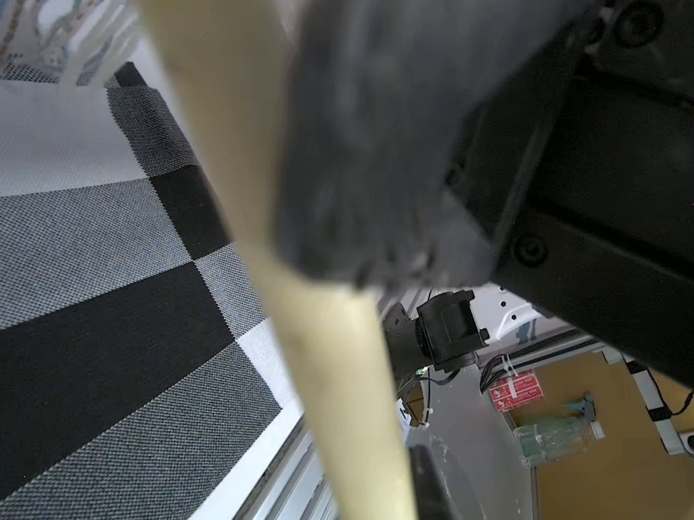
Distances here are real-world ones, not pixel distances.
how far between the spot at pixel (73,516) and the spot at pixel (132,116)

28.2 centimeters

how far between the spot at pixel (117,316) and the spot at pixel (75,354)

3.2 centimeters

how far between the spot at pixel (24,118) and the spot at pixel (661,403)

96.3 centimeters

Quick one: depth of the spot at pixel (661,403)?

64.2 centimeters

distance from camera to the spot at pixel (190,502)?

27.0 centimeters

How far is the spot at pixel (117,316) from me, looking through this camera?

27.8 centimeters

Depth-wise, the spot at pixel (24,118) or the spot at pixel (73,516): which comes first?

the spot at pixel (73,516)

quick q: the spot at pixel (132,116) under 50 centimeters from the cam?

yes

